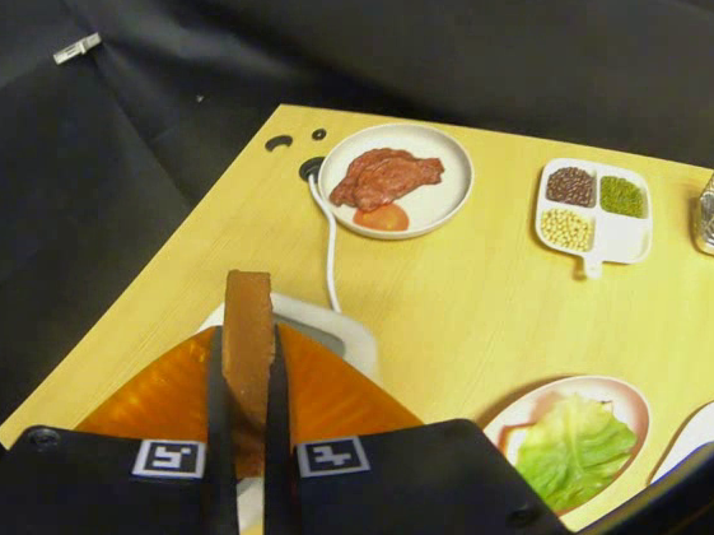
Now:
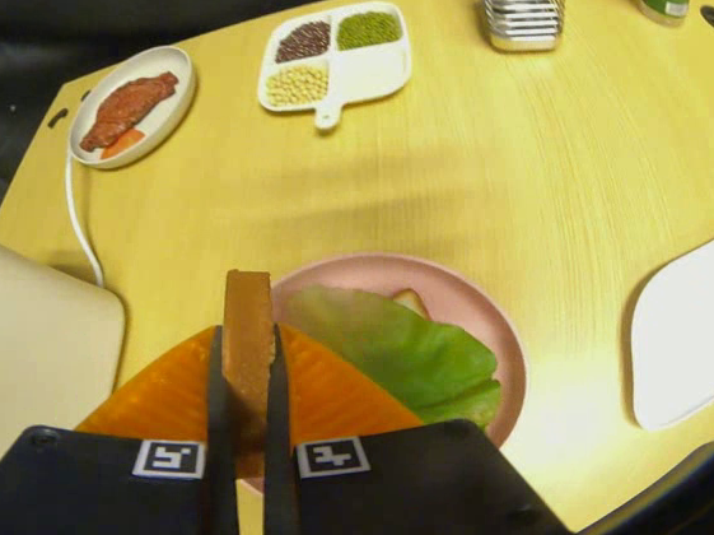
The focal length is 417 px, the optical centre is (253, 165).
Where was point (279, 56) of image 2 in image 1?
[550, 192]
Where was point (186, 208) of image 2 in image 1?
[452, 309]
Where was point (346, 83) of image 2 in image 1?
[606, 243]
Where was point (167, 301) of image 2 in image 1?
[420, 391]
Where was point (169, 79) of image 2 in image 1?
[438, 167]
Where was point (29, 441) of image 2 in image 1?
on the gripper
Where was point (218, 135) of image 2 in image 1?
[487, 246]
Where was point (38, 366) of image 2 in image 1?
hidden
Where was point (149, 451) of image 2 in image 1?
on the gripper
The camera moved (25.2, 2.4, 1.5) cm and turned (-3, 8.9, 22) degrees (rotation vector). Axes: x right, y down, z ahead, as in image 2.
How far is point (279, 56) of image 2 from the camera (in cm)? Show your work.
Match in image 1: (550, 192)
Lens distortion: too large to triangulate
Depth ≈ 46.1 cm
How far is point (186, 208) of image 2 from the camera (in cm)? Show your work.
Match in image 1: (452, 309)
Lens distortion: too large to triangulate
Depth ≈ 39.2 cm
